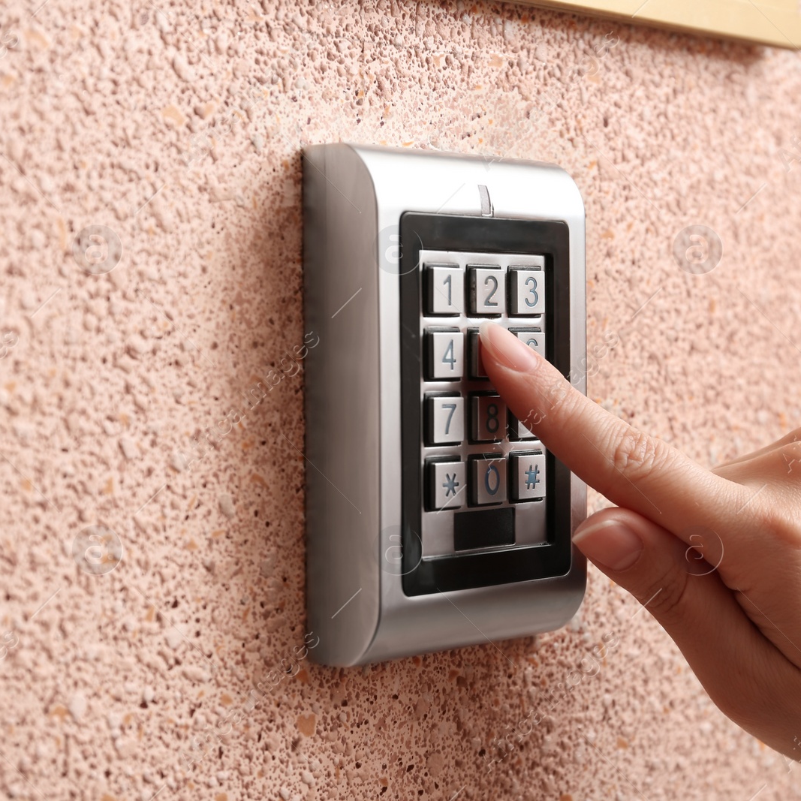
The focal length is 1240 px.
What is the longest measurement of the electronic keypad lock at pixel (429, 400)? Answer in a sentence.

I'd put the electronic keypad lock at pixel (429, 400) at 4.6 inches.

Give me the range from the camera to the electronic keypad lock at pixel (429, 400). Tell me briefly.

11.5 inches or so.

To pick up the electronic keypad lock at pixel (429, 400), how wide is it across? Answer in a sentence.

It's about 2.6 inches across.

